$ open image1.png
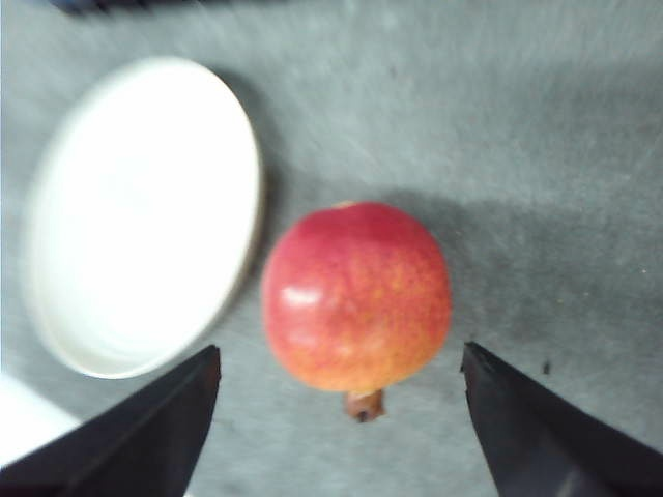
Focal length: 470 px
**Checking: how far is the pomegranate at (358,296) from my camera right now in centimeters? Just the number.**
16.0

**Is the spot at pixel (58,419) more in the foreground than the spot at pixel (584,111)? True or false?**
False

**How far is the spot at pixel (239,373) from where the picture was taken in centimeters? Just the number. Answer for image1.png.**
26.4

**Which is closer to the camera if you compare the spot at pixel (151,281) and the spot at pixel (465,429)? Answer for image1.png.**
spot at pixel (465,429)

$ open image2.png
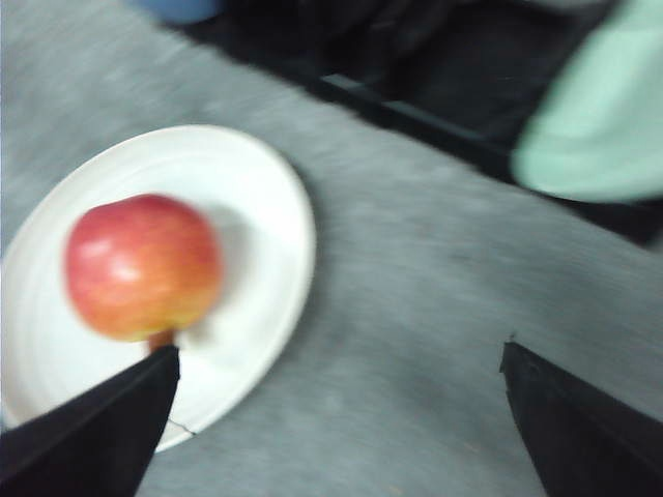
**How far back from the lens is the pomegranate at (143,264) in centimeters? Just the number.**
21.9

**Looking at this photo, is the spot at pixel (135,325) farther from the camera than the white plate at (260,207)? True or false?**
False

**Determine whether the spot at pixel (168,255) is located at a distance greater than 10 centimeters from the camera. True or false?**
True

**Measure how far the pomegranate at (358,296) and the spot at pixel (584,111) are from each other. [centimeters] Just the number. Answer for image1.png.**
13.3

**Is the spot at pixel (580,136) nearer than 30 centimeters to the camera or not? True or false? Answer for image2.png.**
True

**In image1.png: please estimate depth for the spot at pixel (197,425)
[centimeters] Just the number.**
10.7

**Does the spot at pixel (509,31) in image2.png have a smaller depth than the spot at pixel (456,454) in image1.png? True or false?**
False

